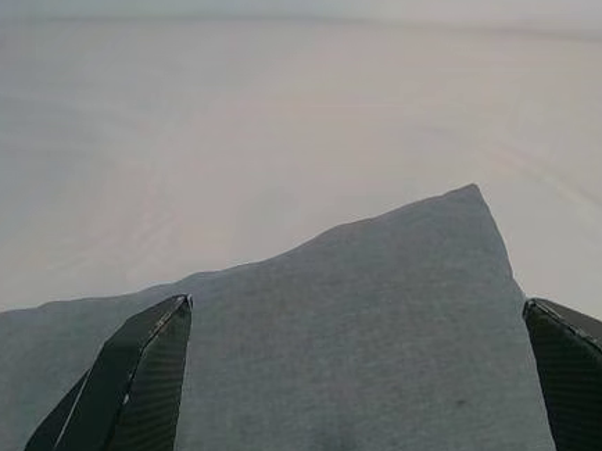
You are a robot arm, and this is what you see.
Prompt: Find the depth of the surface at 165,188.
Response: around 60.3cm

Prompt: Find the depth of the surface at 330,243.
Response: around 37.1cm

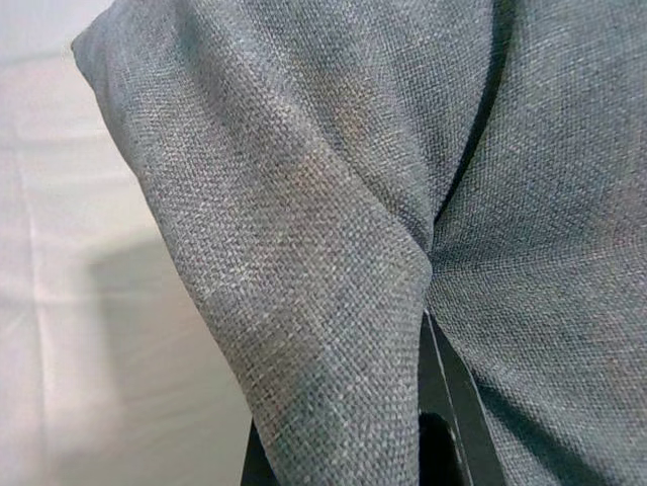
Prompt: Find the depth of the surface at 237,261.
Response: around 6.9cm

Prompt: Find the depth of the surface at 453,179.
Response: around 8.7cm

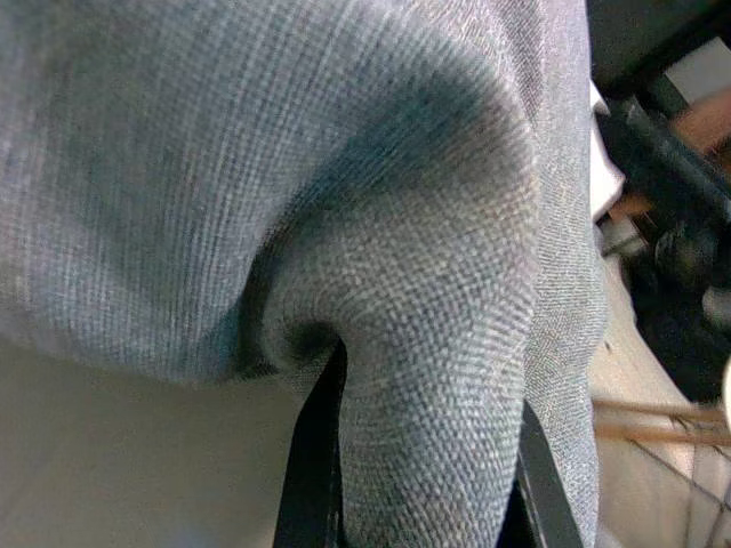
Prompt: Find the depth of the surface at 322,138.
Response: around 6.0cm

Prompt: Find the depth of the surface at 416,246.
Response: around 5.8cm

